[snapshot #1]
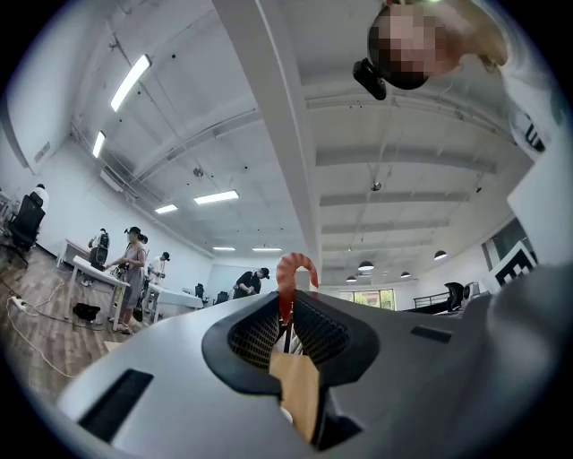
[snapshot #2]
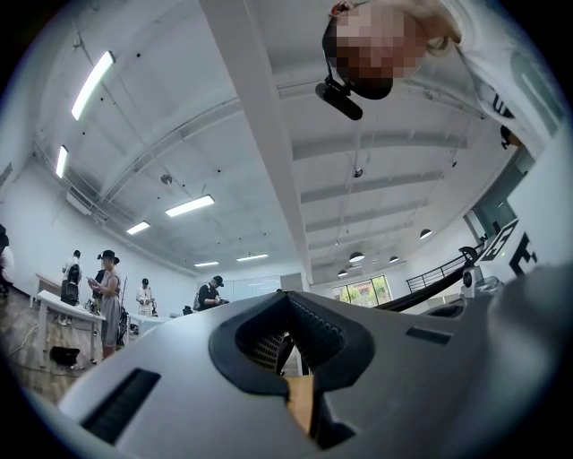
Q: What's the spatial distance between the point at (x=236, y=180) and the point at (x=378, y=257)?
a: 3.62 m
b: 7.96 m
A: b
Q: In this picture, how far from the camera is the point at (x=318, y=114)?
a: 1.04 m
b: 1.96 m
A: b
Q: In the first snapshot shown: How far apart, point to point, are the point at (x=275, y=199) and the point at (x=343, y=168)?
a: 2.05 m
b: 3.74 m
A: a
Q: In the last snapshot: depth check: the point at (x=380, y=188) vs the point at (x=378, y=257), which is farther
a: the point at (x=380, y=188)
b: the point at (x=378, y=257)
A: b
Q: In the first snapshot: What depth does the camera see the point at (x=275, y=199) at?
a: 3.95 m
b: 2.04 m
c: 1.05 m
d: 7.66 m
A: a
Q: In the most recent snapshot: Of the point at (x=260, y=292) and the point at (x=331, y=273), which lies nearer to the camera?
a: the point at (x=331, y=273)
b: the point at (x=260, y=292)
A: b
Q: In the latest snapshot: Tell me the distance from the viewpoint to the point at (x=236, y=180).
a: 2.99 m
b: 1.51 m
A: a
